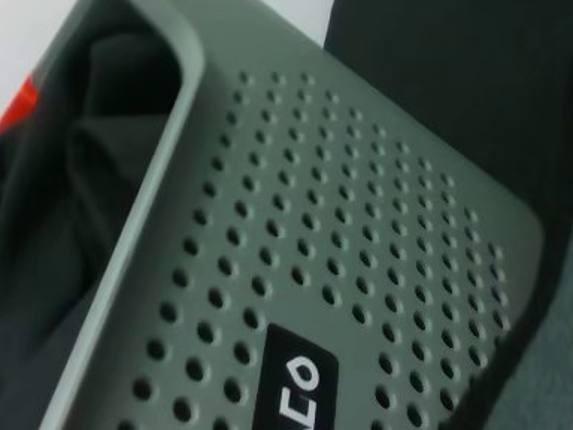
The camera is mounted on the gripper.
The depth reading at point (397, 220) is 25.8 cm.
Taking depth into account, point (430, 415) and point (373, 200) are 6.2 cm apart.
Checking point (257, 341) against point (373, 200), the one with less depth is point (257, 341).
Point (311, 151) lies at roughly 25.1 cm from the camera.
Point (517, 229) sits 30.1 cm from the camera.
